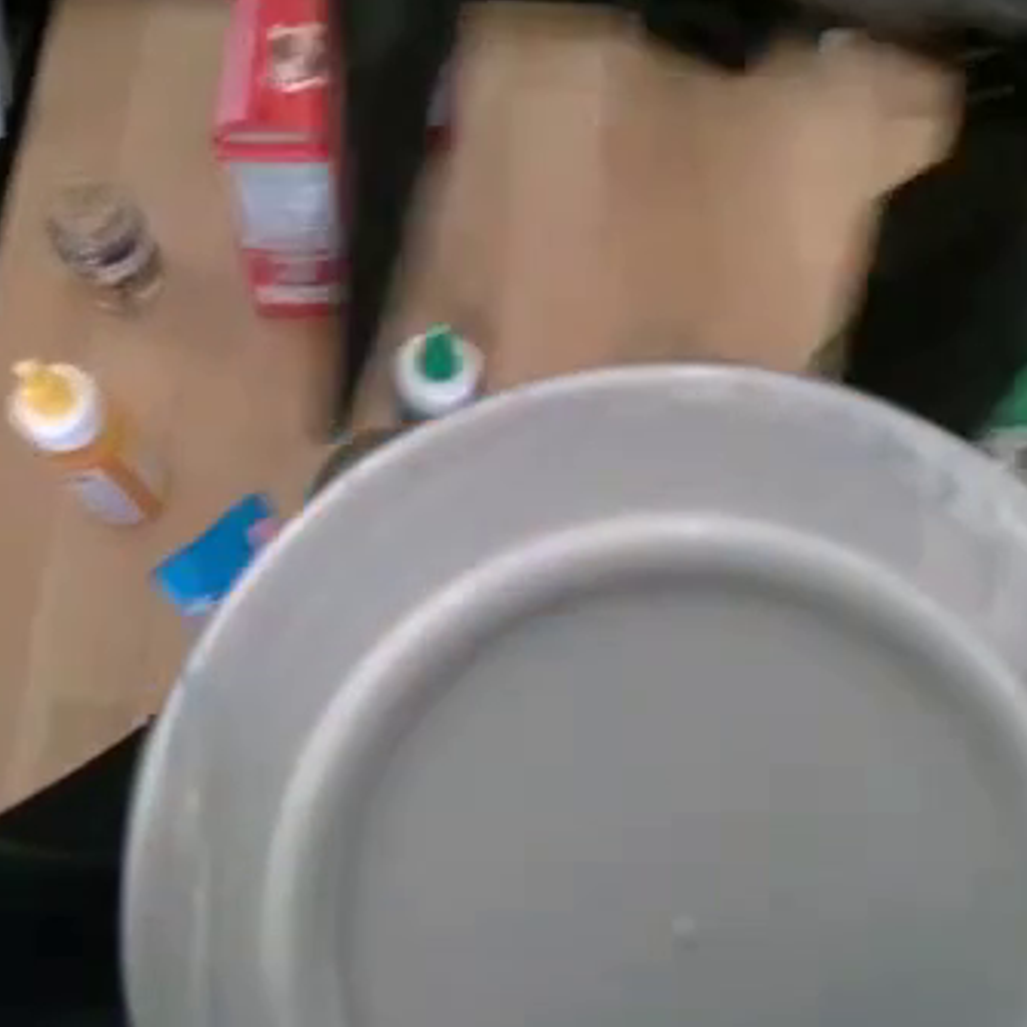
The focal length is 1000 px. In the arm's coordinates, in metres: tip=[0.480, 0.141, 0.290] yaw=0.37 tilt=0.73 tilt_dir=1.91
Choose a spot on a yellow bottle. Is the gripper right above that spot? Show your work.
Yellow bottle: pixel (68, 424)
Going straight down, the gripper lands at: (566, 644)
Gap right in the image ≈ -0.140 m
Gap up in the image ≈ 0.114 m
Image right, in the arm's axes = (cos(yaw), sin(yaw)) = (cos(0.37), sin(0.37)) = (0.932, 0.362)
Image up, in the arm's axes = (-sin(yaw), cos(yaw)) = (-0.362, 0.932)
Move = gap right * image right + gap up * image up = -0.140 * (0.932, 0.362) + 0.114 * (-0.362, 0.932) = (-0.172, 0.056) m
Target = tip + move = (0.480, 0.141) + (-0.172, 0.056) = (0.308, 0.197) m
Distance to move = sqrt((-0.172)^2 + 0.056^2) = 0.181 m
Lined up (within 0.02 m)? 0.181 >= 0.02, so no
